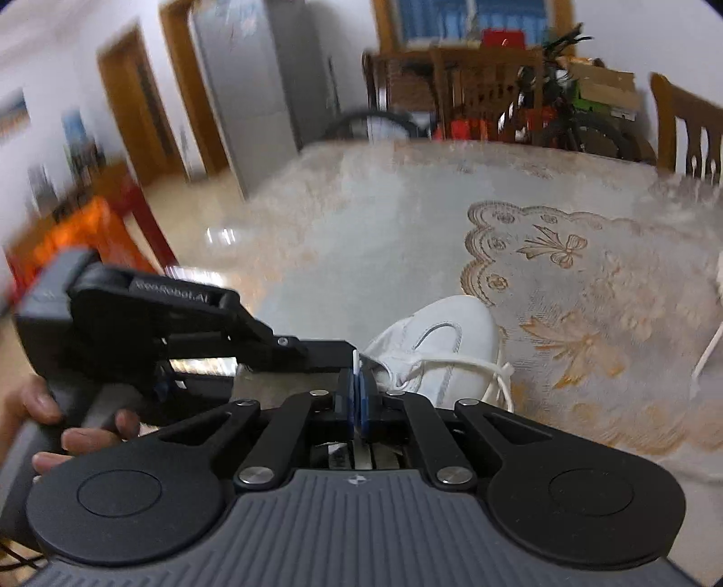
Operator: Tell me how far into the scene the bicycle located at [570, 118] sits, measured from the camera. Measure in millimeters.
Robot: Approximately 1122 millimeters
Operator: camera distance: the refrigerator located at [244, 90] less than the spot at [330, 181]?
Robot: Nope
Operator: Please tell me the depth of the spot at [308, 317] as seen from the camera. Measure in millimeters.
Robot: Approximately 278 millimeters
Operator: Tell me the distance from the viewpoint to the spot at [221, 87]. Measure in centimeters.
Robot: Approximately 164.4 centimeters
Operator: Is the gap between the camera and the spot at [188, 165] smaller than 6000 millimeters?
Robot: Yep
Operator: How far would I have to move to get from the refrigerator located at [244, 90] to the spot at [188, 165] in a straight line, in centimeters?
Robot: Approximately 162.1 centimeters
